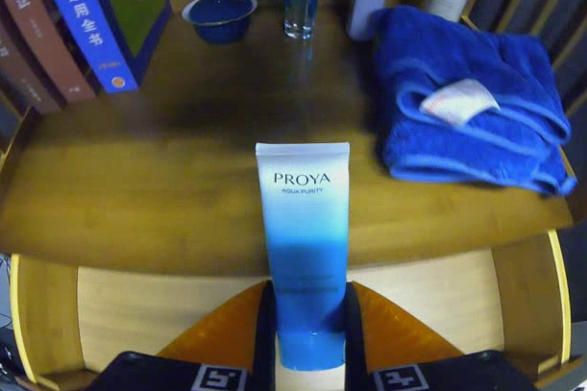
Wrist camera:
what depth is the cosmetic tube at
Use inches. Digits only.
4.6
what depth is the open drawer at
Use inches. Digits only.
10.5
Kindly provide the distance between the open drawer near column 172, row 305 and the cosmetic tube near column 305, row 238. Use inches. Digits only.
9.6
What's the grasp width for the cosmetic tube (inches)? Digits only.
1.2
